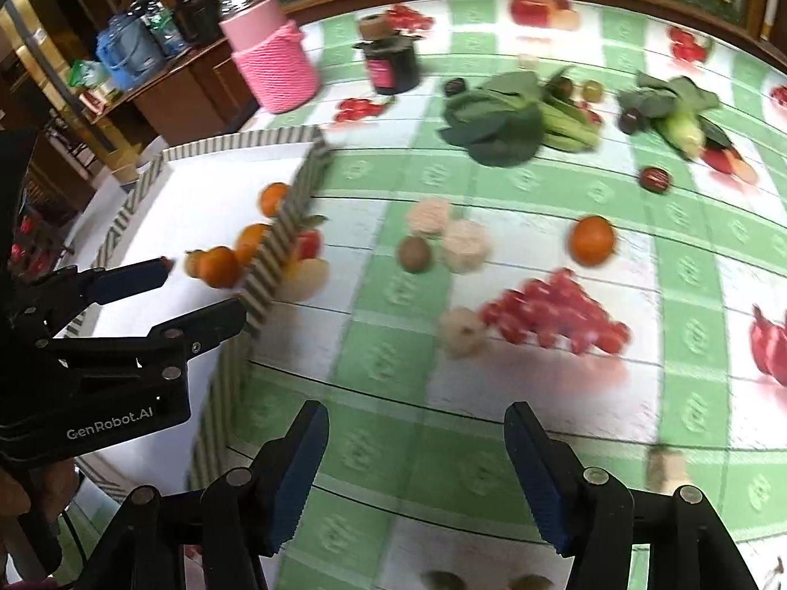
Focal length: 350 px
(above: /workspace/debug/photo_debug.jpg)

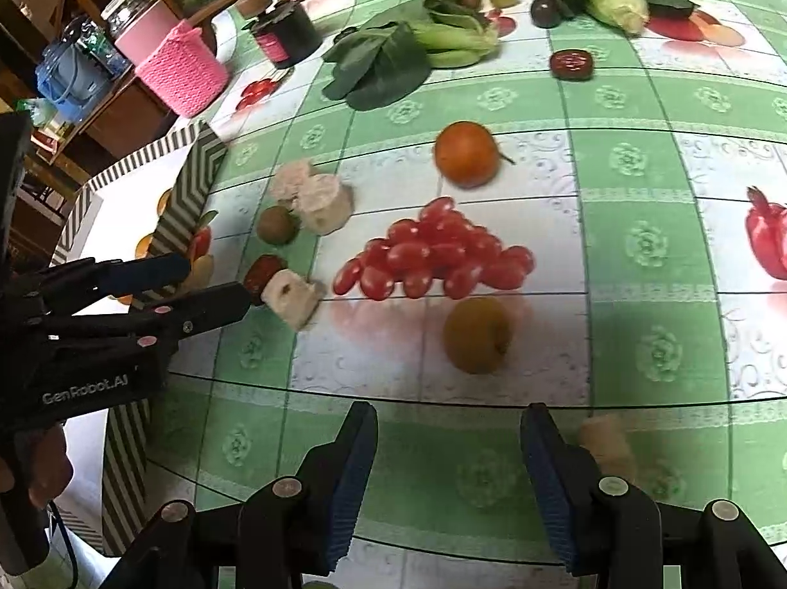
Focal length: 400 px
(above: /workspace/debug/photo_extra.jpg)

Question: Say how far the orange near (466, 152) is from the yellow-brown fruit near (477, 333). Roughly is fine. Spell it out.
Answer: eighty-two millimetres

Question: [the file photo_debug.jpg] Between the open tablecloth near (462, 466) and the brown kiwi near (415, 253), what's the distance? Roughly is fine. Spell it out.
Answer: one hundred twenty-four millimetres

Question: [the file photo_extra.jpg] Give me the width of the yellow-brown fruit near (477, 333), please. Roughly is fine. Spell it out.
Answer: twenty-six millimetres

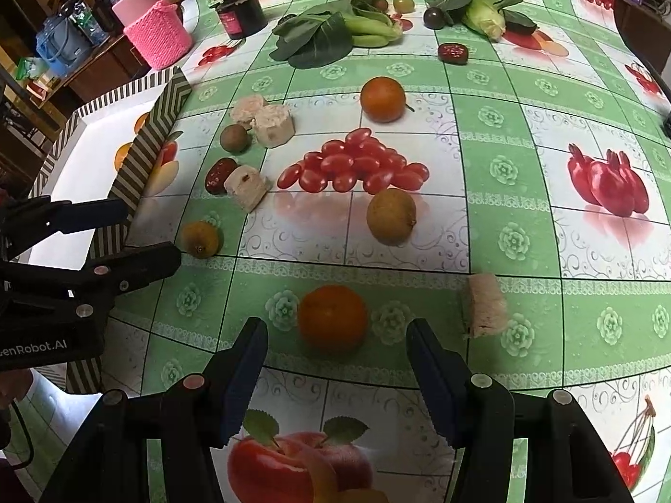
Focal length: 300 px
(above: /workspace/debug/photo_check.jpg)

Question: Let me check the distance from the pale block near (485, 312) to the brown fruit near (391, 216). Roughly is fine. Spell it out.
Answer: sixty-three millimetres

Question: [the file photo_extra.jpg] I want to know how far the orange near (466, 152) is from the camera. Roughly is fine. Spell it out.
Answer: one hundred sixty-five millimetres

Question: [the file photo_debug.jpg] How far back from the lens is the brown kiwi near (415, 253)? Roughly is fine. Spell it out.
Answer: two hundred nine millimetres

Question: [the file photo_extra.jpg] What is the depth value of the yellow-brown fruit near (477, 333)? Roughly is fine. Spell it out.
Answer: one hundred thirty-nine millimetres

